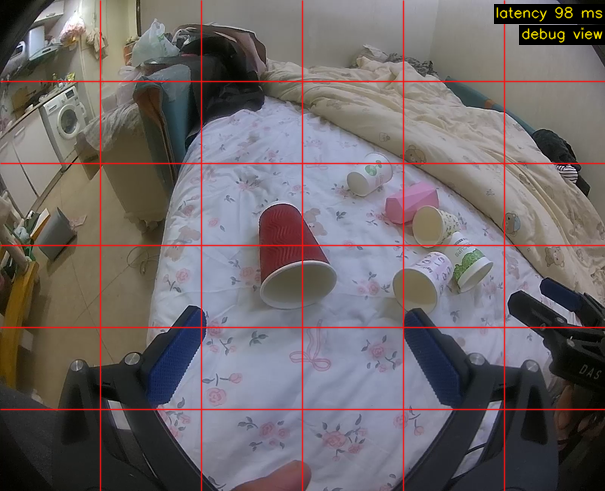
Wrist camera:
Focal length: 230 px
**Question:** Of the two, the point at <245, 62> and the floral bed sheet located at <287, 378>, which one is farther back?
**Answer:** the point at <245, 62>

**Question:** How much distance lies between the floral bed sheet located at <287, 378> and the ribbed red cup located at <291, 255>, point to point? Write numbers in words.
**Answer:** thirteen centimetres

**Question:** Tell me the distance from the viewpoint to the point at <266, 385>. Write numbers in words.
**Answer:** twenty centimetres

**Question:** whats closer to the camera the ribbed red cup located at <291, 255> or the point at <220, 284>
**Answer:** the ribbed red cup located at <291, 255>

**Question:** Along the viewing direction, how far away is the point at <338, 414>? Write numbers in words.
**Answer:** nineteen centimetres

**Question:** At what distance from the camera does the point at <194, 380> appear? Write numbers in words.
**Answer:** nineteen centimetres

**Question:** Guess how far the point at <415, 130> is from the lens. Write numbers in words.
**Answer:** fifty centimetres

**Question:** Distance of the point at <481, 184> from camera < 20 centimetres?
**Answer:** no

